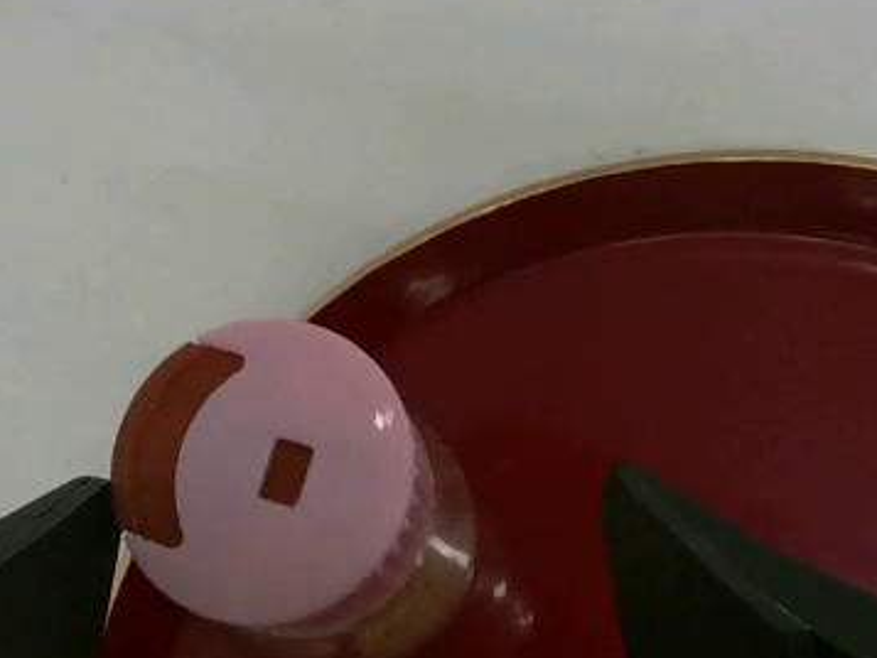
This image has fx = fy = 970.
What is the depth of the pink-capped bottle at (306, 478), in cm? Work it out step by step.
True size: about 4.7 cm
Edge pixels: (238, 628), (364, 353)
Size in pixels = sqrt((364 - 238)^2 + (628 - 353)^2) = 302 px
Distance = focal length * true size / size in pixels = 970 * 4.7 / 302 = 15.1 cm
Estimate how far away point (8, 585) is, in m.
0.107
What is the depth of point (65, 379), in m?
0.286
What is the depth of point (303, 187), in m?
0.291
